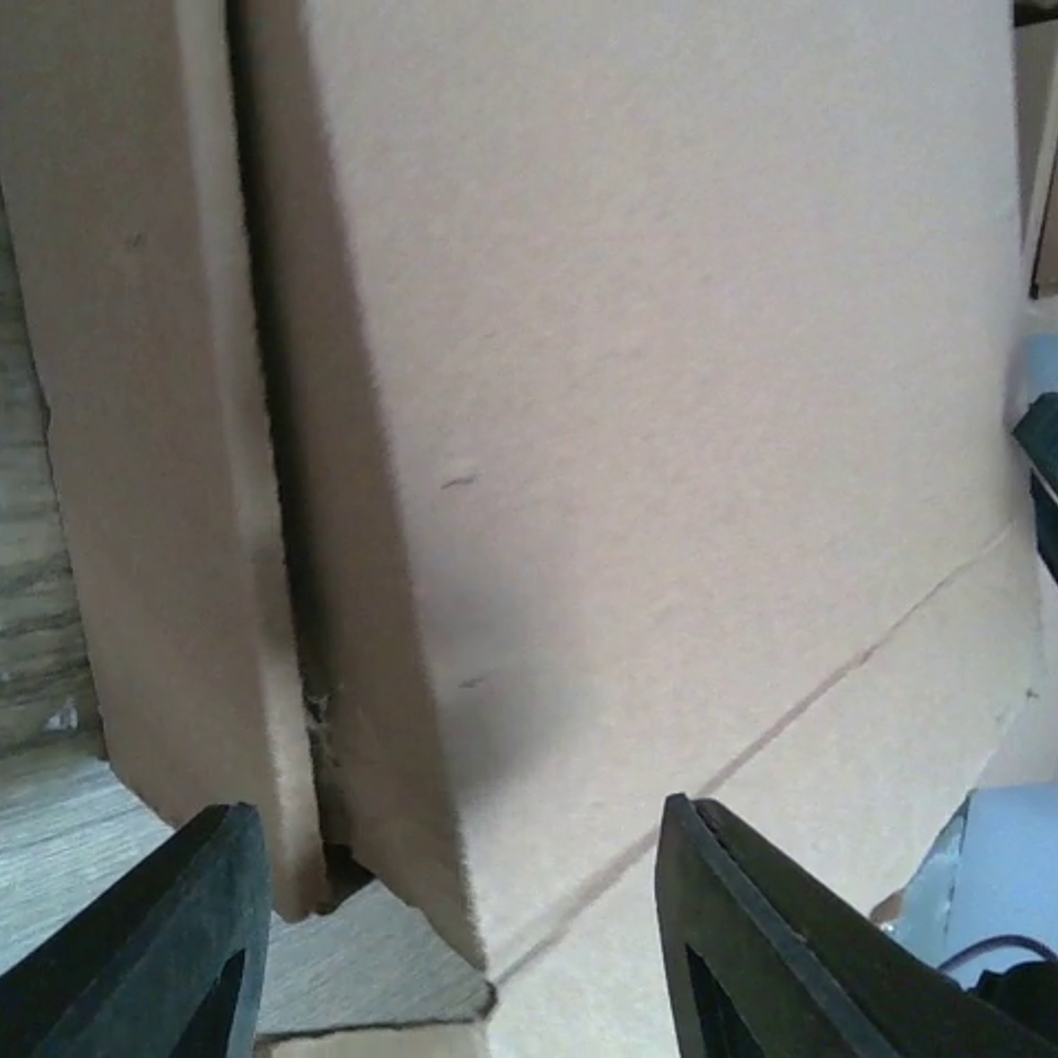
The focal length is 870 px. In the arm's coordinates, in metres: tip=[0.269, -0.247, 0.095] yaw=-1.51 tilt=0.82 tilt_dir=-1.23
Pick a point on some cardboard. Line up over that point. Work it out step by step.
Cardboard: pixel (104, 93)
Where the gripper would land: (460, 849)
Error right in the image ~ -0.011 m
Error up in the image ~ 0.084 m
Image right, in the arm's axes = (cos(yaw), sin(yaw)) = (cos(-1.51), sin(-1.51)) = (0.061, -0.998)
Image up, in the arm's axes = (-sin(yaw), cos(yaw)) = (0.998, 0.061)
Move = error right * image right + error up * image up = -0.011 * (0.061, -0.998) + 0.084 * (0.998, 0.061) = (0.083, 0.016) m
Goal = tip + move = (0.269, -0.247) + (0.083, 0.016) = (0.352, -0.231) m
Length of the move = sqrt(0.083**2 + 0.016**2) = 0.085 m
Lined up to begin with (within 0.02 m)? 0.085 >= 0.02, so no
